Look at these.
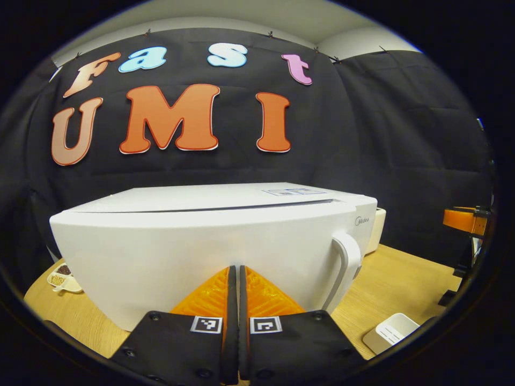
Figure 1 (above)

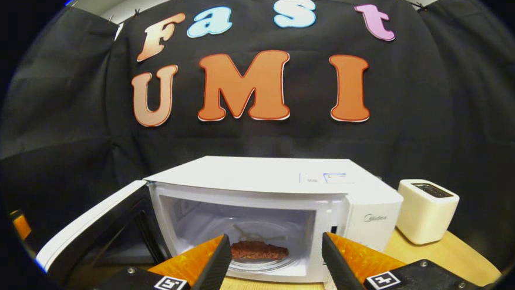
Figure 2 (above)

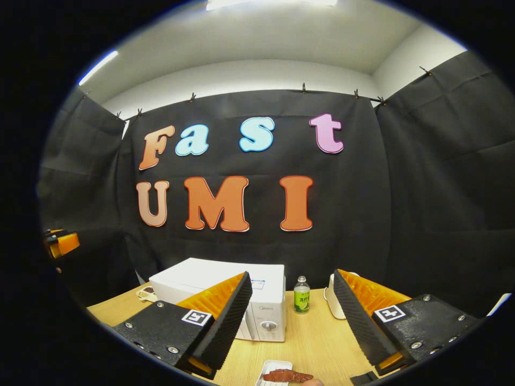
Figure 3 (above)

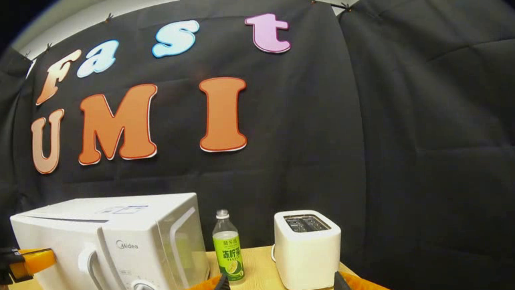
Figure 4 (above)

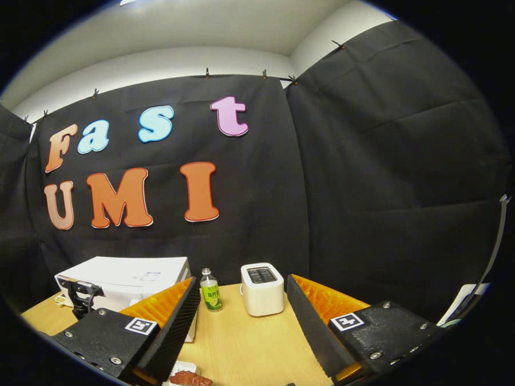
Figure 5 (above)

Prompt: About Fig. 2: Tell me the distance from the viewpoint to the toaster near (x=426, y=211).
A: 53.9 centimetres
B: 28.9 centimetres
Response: B

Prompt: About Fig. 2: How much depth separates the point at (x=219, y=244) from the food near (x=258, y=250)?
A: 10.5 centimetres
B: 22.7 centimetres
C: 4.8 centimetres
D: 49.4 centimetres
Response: B

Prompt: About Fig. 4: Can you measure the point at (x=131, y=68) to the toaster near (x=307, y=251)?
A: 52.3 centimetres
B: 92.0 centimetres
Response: B

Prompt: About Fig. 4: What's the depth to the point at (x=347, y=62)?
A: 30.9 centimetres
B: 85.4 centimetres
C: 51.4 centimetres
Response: B

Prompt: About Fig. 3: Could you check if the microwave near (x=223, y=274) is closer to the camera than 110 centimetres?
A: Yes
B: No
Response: A

